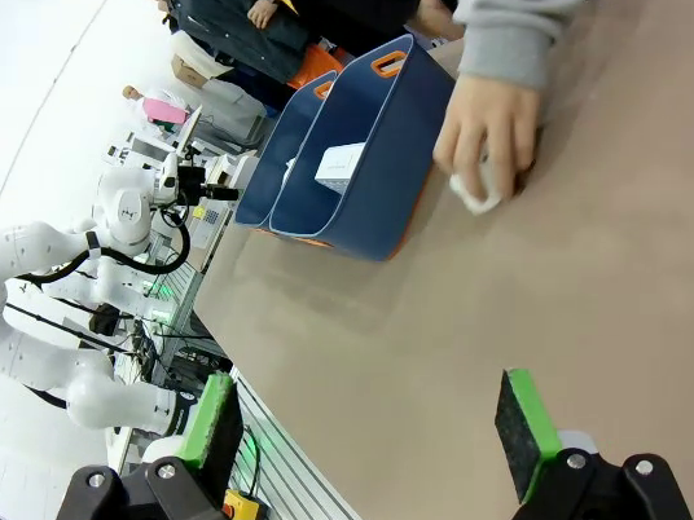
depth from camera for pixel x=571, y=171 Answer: 14.7 inches.
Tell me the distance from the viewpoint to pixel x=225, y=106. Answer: 188.2 inches.
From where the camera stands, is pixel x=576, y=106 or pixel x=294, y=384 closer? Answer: Pixel x=576, y=106.
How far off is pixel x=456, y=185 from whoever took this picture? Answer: 17.0 inches.
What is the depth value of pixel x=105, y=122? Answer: 175.0 inches.
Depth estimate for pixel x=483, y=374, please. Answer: 14.7 inches.
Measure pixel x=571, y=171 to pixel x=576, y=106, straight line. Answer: 2.9 inches.
